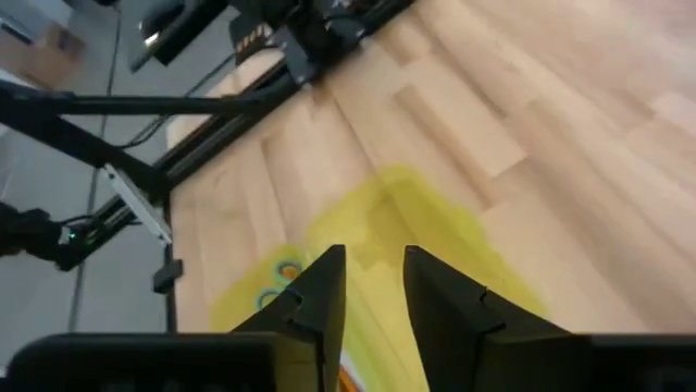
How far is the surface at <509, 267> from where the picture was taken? 0.301 m.
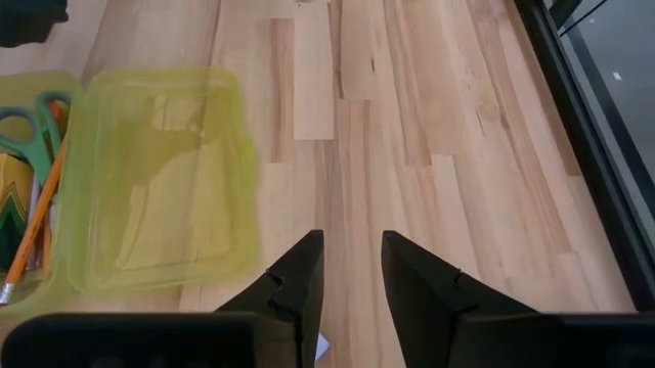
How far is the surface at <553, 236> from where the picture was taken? 0.310 m.
